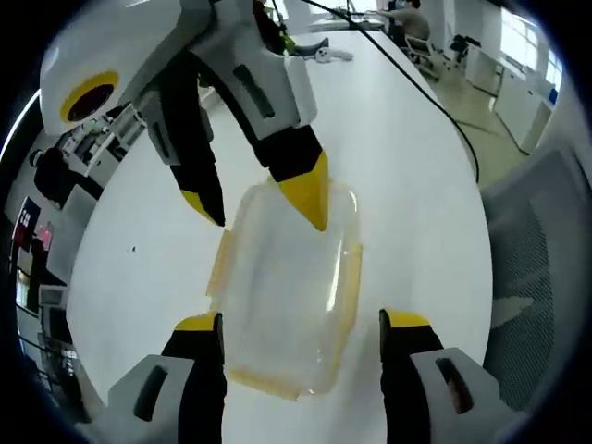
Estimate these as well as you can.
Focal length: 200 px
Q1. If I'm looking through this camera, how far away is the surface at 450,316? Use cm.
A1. 14.8 centimetres

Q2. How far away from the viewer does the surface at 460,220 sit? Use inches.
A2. 7.6 inches

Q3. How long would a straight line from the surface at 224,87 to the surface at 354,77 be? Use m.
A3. 0.518 metres

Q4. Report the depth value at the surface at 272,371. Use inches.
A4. 6.5 inches

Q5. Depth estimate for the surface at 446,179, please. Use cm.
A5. 22.2 centimetres

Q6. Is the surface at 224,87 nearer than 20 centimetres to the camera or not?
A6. yes

